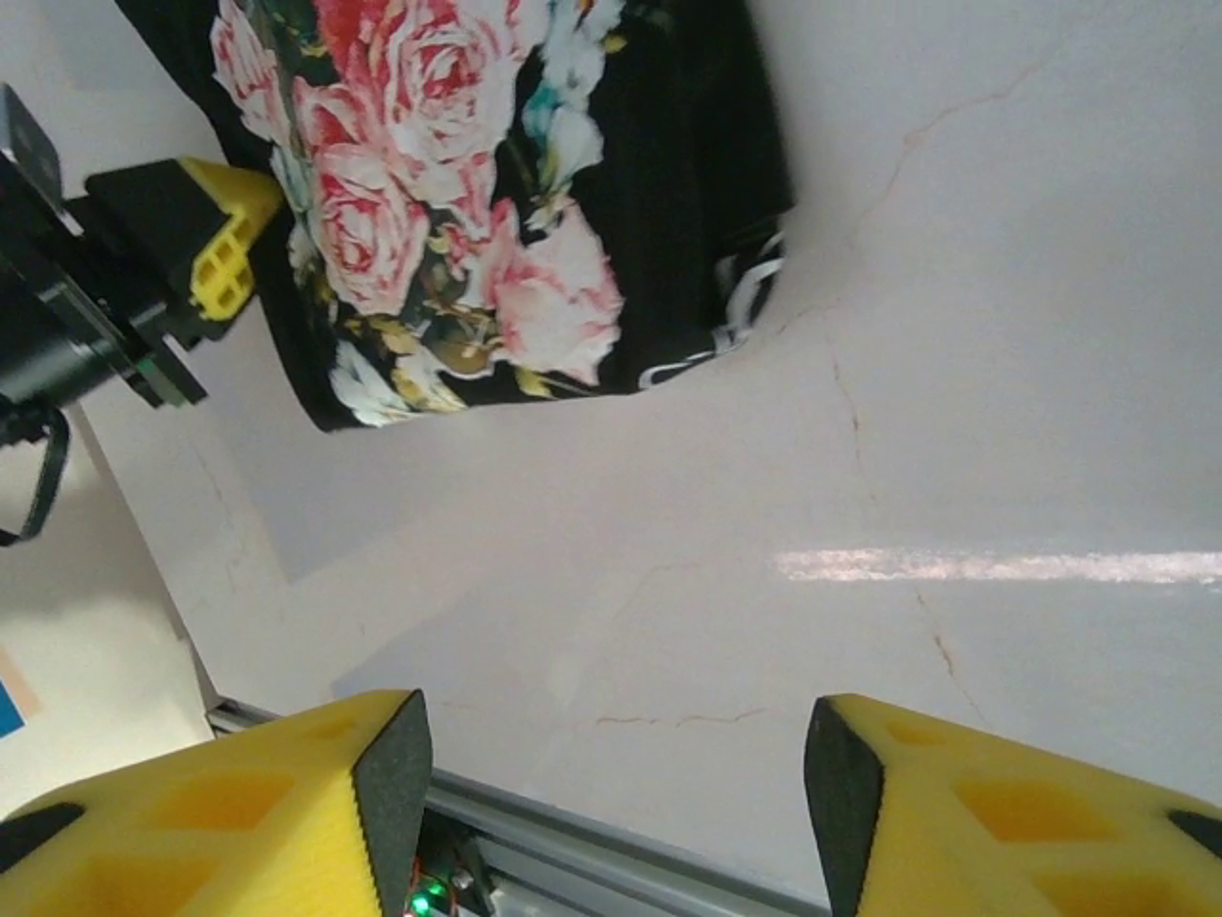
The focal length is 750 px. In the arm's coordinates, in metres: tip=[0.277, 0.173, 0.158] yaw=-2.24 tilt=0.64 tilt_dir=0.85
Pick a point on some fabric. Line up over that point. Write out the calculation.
Fabric: at (537, 190)
Going straight down, the gripper lands at: (941, 402)
Gap right in the image ~ -0.105 m
Gap up in the image ~ 0.050 m
Image right, in the arm's axes = (cos(yaw), sin(yaw)) = (cos(-2.24), sin(-2.24)) = (-0.620, -0.784)
Image up, in the arm's axes = (-sin(yaw), cos(yaw)) = (0.784, -0.620)
Move = gap right * image right + gap up * image up = -0.105 * (-0.620, -0.784) + 0.050 * (0.784, -0.620) = (0.104, 0.051) m
Target = tip + move = (0.277, 0.173) + (0.104, 0.051) = (0.381, 0.224) m
Length of the move = sqrt(0.104**2 + 0.051**2) = 0.116 m
Lined up to begin with (within 0.02 m)? 0.116 >= 0.02, so no
